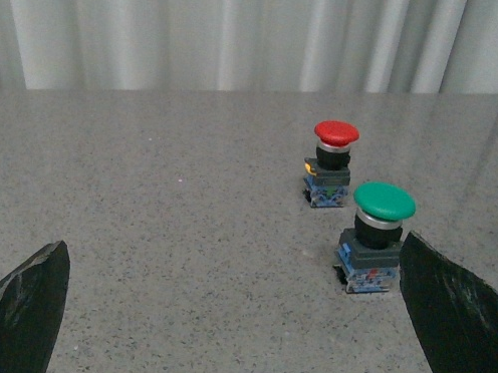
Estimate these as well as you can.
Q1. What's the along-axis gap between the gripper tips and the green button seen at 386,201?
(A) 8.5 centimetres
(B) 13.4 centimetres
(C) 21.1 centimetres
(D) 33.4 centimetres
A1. B

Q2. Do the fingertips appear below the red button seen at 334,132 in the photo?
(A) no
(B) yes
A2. B

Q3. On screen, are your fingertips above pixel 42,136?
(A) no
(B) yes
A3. A

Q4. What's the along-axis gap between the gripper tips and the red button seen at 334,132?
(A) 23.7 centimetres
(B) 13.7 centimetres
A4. A

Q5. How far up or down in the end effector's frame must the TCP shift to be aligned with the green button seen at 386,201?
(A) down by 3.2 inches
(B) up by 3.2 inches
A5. A

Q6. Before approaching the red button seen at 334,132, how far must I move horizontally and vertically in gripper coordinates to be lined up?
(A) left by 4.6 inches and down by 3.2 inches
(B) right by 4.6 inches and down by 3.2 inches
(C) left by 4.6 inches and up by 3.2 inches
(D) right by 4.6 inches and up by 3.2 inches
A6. B

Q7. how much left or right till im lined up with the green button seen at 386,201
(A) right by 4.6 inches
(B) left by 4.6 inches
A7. A

